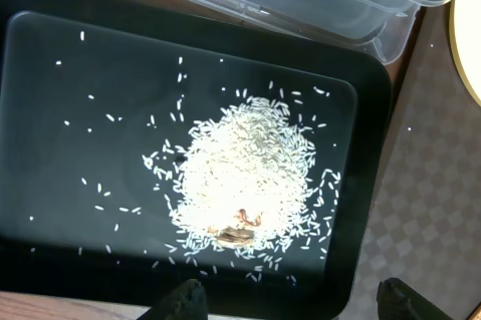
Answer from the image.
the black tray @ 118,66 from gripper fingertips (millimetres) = 207
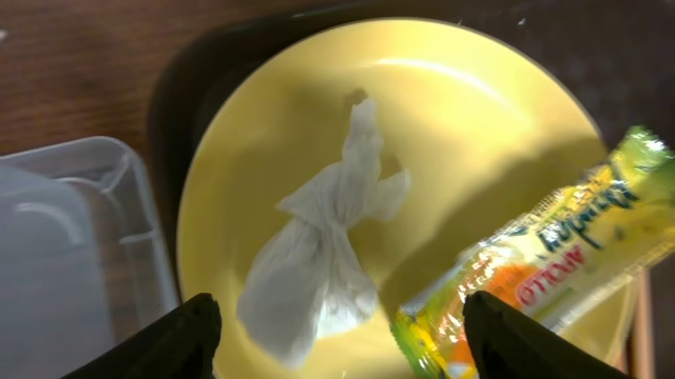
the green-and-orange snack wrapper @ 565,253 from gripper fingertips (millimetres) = 104
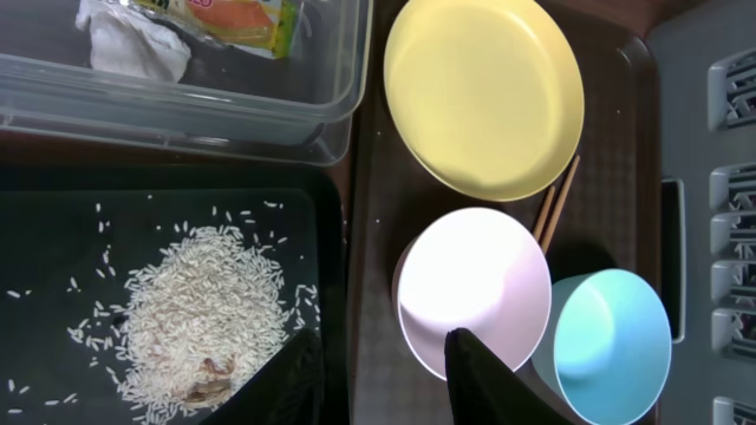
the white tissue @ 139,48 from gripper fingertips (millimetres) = 243
